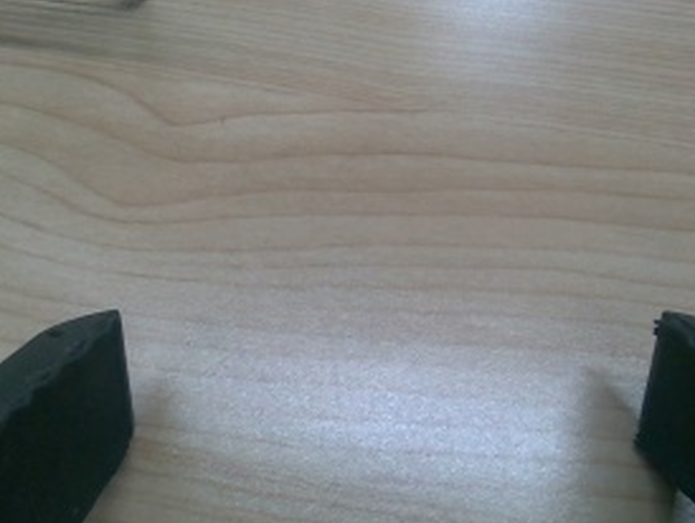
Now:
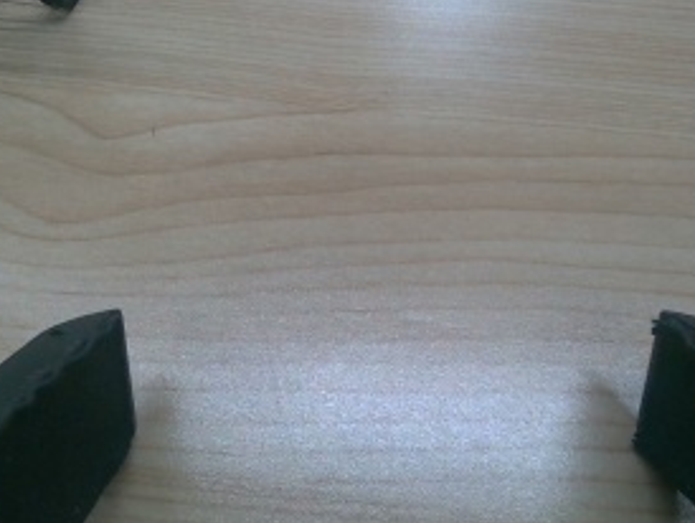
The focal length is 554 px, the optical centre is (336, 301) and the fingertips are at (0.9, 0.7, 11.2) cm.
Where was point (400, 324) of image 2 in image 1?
[463, 328]
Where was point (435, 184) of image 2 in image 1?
[501, 190]
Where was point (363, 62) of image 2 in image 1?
[435, 63]
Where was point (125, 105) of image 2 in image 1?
[195, 93]
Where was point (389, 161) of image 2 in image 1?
[456, 164]
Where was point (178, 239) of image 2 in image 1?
[244, 229]
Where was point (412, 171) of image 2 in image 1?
[479, 175]
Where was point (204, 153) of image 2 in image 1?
[271, 145]
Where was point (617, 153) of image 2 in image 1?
[688, 170]
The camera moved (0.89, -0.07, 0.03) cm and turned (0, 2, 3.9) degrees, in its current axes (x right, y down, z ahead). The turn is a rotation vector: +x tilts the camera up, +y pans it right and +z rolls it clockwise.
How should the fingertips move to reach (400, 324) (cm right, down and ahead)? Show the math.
Match in image 1: (463, 328)
Lens distortion: small
Corrected for the turn = (463, 328) rotated by (0, -2, -3.9) degrees = (444, 320)
Shift in x = 444 - 400 = 44 px
Pixels from centre = 444 - 336 = 108 px
Depth = (focal length · move right - pixels from centre · move ahead) / shift = (554 · 0.89 - 108 · 0.03) / 44 = (493.06 - 3.24) / 44 = 489.82 / 44 = 11.1 cm
Right of the camera = (x - centre x) · depth / focal length = (400 - 336) · 11.1 / 554 = 1.3 cm
Down from the camera = (y - centre y) · depth / focal length = (324 - 301) · 11.1 / 554 = 0.5 cm
Offset = (right, down, depth) - fingertips = (1.3, 0.5, 11.1) - (0.9, 0.7, 11.2) = (0.4, -0.2, -0.1) cm
If I closed now, would that point be between the fingertips? yes
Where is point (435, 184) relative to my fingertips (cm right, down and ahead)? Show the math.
Match in image 1: (501, 190)
Lens distortion: small
Corrected for the turn = (501, 190) rotated by (0, -2, -3.9) degrees = (472, 181)
Shift in x = 472 - 435 = 37 px
Pixels from centre = 472 - 336 = 136 px
Depth = (focal length · move right - pixels from centre · move ahead) / shift = (554 · 0.89 - 136 · 0.03) / 37 = (493.06 - 4.08) / 37 = 488.98 / 37 = 13.2 cm
Right of the camera = (x - centre x) · depth / focal length = (435 - 336) · 13.2 / 554 = 2.4 cm
Down from the camera = (y - centre y) · depth / focal length = (184 - 301) · 13.2 / 554 = -2.8 cm
Offset = (right, down, depth) - fingertips = (2.4, -2.8, 13.2) - (0.9, 0.7, 11.2) = (1.5, -3.5, 2.0) cm
If I closed now, would that point be between the fingertips? no
